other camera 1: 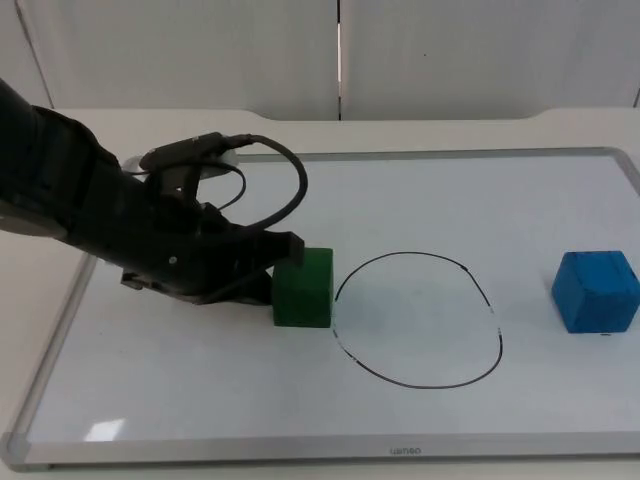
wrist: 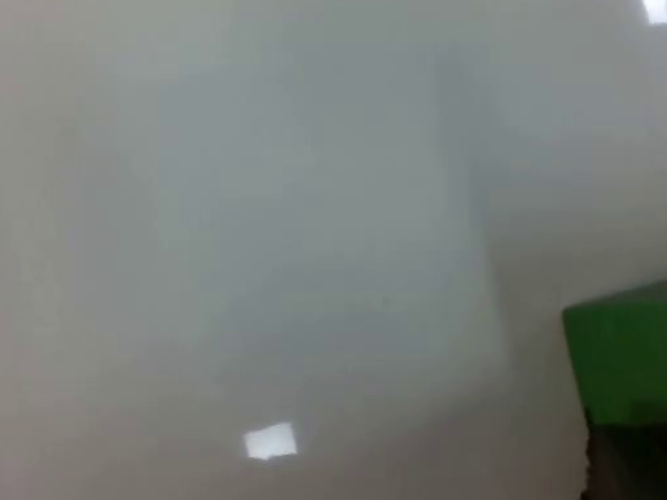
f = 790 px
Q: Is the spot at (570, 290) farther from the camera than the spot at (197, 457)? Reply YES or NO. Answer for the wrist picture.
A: YES
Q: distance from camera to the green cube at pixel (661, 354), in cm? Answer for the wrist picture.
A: 12 centimeters
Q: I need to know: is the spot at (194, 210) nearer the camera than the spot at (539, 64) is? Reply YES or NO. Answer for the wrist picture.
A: YES
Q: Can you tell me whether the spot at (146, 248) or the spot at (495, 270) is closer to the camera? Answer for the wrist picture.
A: the spot at (146, 248)
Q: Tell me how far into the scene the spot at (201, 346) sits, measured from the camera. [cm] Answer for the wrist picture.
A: 12 centimeters
